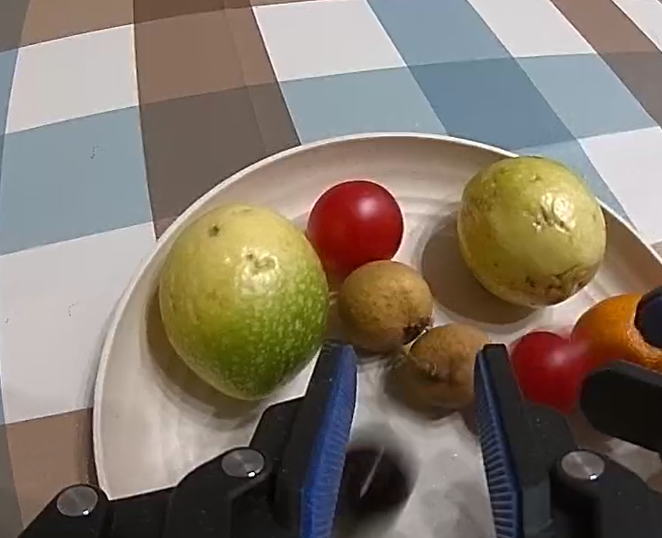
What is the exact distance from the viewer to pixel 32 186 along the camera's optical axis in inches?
7.90

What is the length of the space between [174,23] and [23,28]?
0.294 feet

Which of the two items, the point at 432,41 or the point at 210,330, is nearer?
the point at 210,330

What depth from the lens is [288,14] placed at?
10.70 inches

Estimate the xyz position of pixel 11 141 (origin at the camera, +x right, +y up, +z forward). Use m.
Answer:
(-0.143, 0.051, 0.211)

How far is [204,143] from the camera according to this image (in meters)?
0.220

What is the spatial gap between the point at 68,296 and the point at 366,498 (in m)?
0.119

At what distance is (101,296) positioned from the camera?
182 millimetres

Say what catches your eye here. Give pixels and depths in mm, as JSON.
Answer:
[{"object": "red tomato", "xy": [354, 221], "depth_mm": 169}, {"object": "orange", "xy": [613, 329], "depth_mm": 154}, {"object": "cream plate", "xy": [136, 372], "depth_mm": 151}, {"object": "blurred dark plum", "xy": [375, 476], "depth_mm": 157}]

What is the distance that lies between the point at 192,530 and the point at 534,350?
0.110 m

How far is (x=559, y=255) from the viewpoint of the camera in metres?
0.155

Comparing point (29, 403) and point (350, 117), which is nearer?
point (29, 403)

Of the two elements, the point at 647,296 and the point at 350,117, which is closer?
the point at 647,296

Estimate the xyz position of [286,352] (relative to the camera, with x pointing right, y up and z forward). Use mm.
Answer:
(-12, -21, 141)

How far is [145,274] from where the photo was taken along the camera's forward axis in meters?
0.156

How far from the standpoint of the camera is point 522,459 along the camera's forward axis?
3.28 inches

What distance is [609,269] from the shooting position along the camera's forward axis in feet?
0.625

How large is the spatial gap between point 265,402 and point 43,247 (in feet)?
0.334
